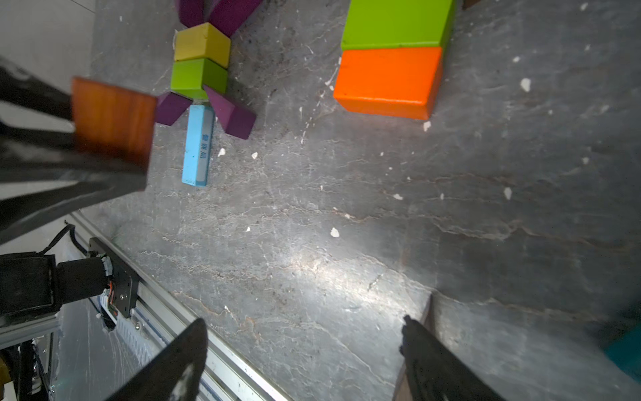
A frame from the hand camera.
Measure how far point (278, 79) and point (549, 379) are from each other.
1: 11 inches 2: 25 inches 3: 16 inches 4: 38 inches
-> 1: 11 inches
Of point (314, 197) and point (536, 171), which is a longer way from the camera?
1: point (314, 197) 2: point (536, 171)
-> 1: point (314, 197)
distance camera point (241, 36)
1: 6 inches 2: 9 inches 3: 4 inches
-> 2: 9 inches
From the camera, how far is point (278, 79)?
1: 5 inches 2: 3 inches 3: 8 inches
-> 3: 8 inches
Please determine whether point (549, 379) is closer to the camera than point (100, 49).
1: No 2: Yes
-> 2: Yes
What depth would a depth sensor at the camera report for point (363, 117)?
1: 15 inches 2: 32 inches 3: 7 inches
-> 3: 7 inches
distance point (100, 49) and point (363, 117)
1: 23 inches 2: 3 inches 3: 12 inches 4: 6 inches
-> 1: 23 inches
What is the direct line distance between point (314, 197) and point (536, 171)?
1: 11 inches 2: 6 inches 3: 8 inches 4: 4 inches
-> 2: 6 inches
